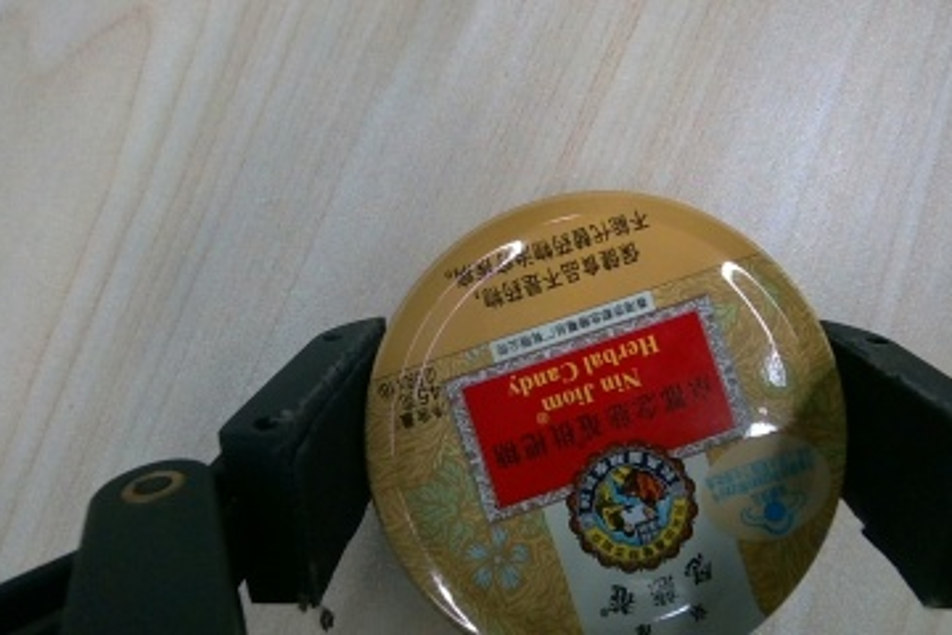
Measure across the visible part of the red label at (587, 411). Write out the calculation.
Real size ≈ 3.6 cm
Edge pixels: (481, 448), (714, 369)
Size in pixels = √((714 − 481)² + (448 − 369)²) = 246 px
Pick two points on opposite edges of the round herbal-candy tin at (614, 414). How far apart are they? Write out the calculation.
Real size ≈ 6.0 cm
Edge pixels: (368, 414), (842, 414)
Size in pixels = 842 − 368 = 474 px
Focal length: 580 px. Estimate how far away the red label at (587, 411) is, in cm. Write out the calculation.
Depth = focal length × real size ÷ size in pixels = 580 × 3.6 ÷ 246 = 8.5 cm
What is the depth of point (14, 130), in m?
0.107
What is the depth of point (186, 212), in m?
0.107
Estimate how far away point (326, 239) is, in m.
0.108
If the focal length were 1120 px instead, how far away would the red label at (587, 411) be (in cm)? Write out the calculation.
Depth = focal length × real size ÷ size in pixels = 1120 × 3.6 ÷ 246 = 16.4 cm
